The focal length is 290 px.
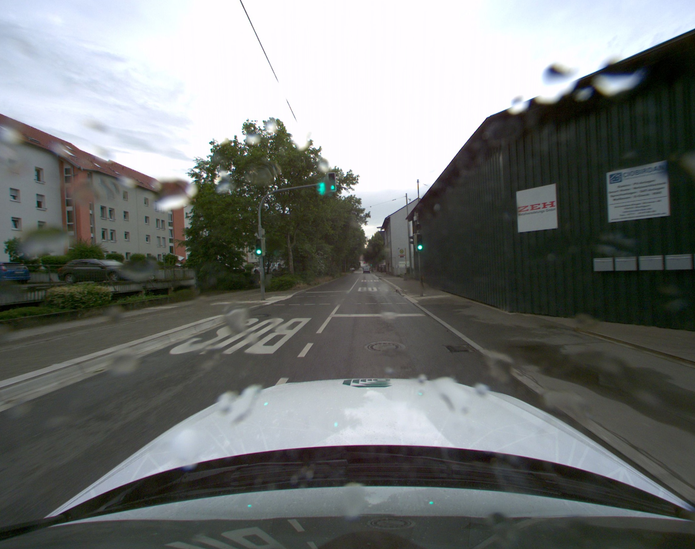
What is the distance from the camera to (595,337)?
5435mm

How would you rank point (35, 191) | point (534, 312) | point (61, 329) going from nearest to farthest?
point (534, 312) < point (61, 329) < point (35, 191)

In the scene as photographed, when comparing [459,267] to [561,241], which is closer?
[561,241]

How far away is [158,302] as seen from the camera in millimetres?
16447

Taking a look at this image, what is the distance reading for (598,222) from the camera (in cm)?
692

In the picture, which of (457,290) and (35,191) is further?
(35,191)

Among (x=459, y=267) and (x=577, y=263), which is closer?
(x=577, y=263)

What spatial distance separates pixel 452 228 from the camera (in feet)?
45.6

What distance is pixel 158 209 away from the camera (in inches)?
1809

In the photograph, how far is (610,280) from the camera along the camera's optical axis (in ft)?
22.3

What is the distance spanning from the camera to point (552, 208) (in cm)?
765

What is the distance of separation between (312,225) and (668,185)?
2615cm

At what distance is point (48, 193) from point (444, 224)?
3975 centimetres

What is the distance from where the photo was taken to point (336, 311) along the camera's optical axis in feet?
35.1

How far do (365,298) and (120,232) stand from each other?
127 ft

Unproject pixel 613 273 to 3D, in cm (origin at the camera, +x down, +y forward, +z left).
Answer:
(-3, 678, -654)

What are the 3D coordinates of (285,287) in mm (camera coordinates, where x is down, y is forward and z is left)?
(932, 21926, 4555)

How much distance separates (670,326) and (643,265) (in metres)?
1.41

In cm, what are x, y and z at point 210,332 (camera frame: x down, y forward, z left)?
(145, 758, 343)

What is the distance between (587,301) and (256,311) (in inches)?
408

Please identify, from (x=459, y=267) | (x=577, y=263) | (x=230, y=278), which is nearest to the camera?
(x=577, y=263)

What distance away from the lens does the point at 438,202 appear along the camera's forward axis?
1635 centimetres

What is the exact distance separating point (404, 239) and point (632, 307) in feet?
143
